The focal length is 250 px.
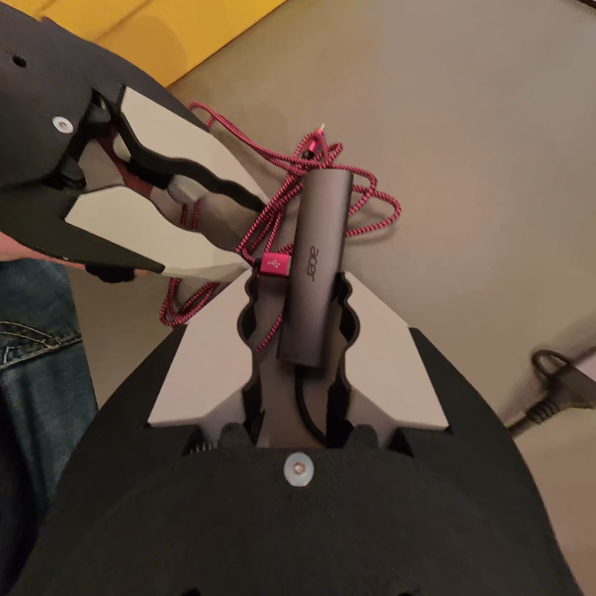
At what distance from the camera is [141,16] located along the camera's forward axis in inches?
7.40

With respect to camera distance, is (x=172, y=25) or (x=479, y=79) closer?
(x=479, y=79)

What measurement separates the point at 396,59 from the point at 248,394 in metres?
0.24

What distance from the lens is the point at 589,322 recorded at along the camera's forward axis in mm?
119

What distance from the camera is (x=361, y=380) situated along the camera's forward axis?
7.2 cm

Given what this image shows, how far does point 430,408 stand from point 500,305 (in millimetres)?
99

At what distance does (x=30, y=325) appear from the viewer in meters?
0.23

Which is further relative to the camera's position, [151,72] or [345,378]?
[151,72]

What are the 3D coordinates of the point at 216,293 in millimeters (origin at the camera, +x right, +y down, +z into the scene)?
(-56, -3, 174)

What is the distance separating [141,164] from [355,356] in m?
0.14

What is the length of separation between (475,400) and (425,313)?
77 millimetres

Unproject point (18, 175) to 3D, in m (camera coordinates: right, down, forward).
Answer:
(-0.104, -0.045, 0.093)

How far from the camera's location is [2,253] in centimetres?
12.5

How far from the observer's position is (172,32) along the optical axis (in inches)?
8.02

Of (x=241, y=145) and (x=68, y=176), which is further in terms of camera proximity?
(x=241, y=145)

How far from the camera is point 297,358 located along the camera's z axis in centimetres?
13.3

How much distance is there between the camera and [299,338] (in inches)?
5.27

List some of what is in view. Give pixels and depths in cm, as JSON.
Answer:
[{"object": "hub", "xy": [317, 258], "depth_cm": 13.7}, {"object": "strain relief", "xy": [543, 410], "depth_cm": 11.1}, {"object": "plug", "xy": [275, 264], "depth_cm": 14.6}]
